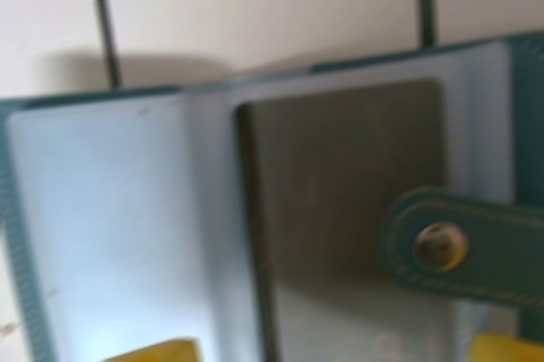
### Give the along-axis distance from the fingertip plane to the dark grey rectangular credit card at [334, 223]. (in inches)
0.9 in

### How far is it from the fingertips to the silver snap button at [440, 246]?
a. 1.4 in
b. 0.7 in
a

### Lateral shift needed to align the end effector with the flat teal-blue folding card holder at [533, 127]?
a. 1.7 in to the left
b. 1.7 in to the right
b

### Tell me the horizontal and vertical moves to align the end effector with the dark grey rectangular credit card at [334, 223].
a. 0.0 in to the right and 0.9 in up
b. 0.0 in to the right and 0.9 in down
a

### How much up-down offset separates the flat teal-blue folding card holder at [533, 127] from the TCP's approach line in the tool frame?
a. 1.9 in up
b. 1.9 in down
a

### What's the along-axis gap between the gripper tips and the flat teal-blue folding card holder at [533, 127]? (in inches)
0.8 in

